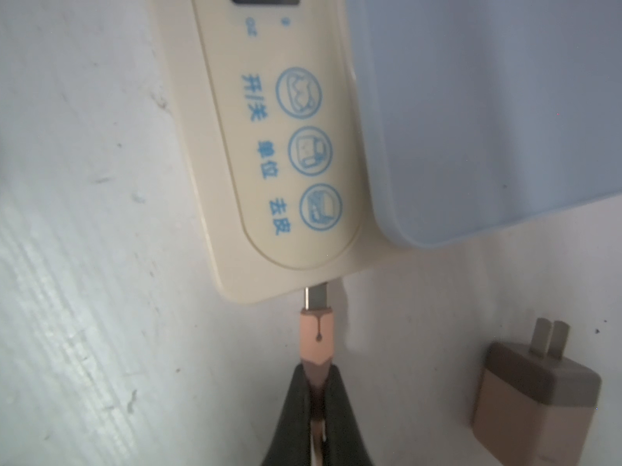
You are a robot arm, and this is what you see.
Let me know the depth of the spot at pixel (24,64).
Roughly 2.6 inches from the viewpoint.
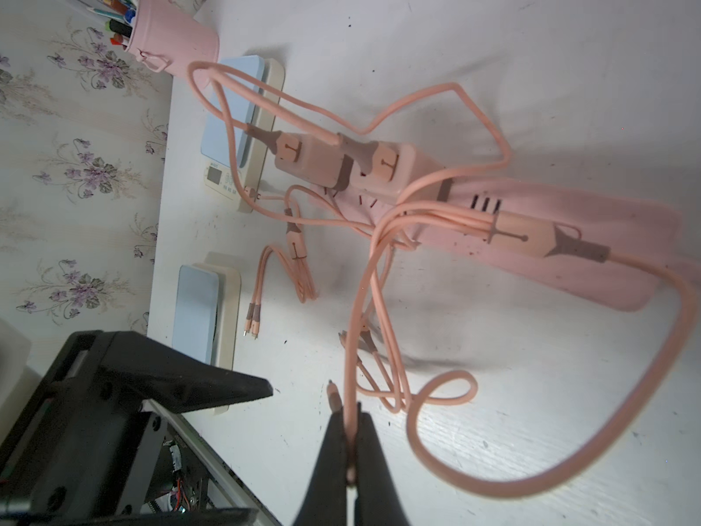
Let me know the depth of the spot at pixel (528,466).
Roughly 6.5 inches from the viewpoint.
